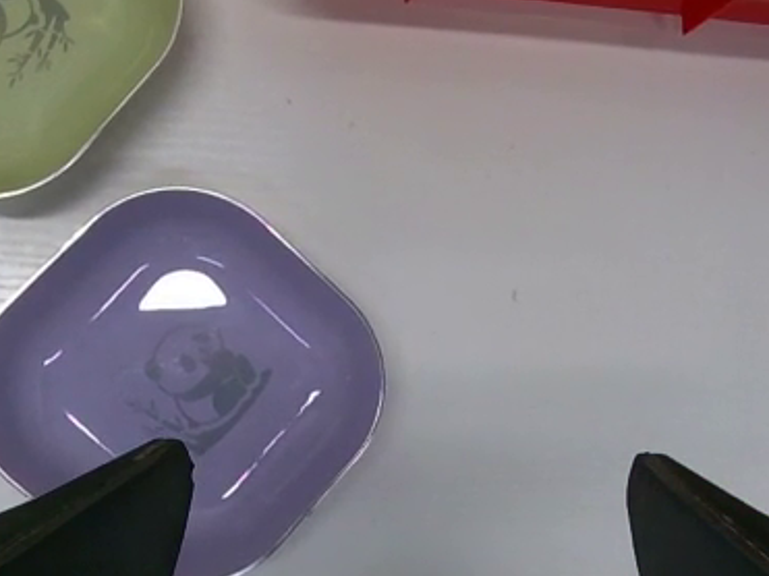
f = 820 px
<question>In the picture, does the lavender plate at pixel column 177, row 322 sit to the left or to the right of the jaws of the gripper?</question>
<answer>left</answer>
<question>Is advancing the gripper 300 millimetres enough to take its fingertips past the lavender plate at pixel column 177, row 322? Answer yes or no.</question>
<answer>yes</answer>
